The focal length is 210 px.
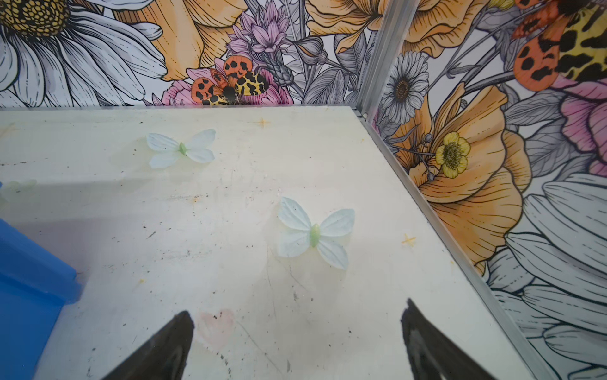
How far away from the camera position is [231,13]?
0.35 meters

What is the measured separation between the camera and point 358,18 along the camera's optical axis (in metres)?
0.40

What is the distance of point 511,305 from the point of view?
278 mm

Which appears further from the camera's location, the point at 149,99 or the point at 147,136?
the point at 149,99

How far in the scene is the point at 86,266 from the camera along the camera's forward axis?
213mm

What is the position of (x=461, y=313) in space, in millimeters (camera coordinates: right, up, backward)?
(176, -114, -228)

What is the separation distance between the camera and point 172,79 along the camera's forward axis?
400mm

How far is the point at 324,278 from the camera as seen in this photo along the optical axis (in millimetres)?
233

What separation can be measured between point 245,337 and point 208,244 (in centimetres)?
10.1

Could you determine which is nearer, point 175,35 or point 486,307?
point 486,307

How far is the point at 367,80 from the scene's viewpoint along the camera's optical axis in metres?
0.48

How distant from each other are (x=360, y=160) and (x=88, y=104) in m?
0.51

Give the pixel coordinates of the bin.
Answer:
(29, 296)

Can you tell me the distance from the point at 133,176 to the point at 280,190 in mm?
200

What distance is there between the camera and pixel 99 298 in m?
0.20

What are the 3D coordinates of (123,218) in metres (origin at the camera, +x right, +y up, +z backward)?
(-0.205, -0.020, -0.250)

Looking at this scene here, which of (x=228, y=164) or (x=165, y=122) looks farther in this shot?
(x=165, y=122)

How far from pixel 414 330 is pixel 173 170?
32.6 cm
